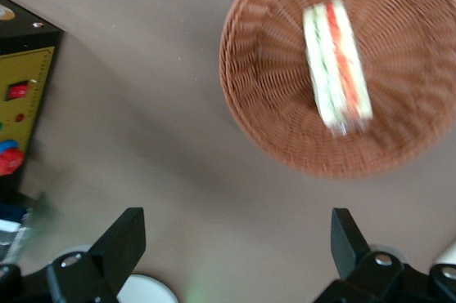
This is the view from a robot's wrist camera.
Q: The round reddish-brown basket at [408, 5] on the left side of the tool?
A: No.
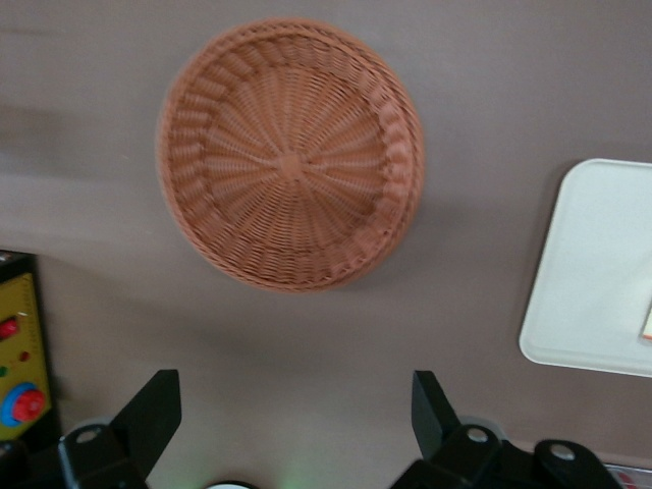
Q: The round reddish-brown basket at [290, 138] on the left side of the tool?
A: Yes.
